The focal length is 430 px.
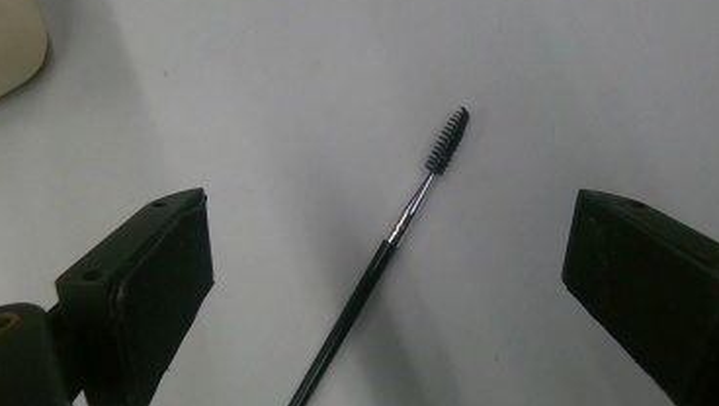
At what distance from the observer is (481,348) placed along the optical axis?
0.517 feet

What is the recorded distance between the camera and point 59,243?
6.86 inches

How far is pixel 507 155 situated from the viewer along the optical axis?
0.162m

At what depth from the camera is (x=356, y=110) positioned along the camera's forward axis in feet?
0.551

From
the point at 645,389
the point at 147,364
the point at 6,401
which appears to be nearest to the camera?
the point at 6,401

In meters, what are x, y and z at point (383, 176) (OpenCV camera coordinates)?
(0.009, -0.010, 0.165)

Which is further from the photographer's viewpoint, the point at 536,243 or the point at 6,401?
the point at 536,243

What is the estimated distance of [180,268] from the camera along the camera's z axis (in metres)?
0.083

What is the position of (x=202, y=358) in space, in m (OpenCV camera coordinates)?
(-0.063, 0.062, 0.166)

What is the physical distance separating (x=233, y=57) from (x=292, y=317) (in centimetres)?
10.8

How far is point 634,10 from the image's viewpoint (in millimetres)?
162

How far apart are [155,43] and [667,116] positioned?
204mm

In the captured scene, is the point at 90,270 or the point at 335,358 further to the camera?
the point at 335,358

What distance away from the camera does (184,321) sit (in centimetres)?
8.5

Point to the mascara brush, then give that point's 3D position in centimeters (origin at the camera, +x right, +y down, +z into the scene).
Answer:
(389,254), at (1.1, 1.9, 16.0)

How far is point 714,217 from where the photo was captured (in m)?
0.155

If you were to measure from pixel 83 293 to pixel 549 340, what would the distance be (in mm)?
150
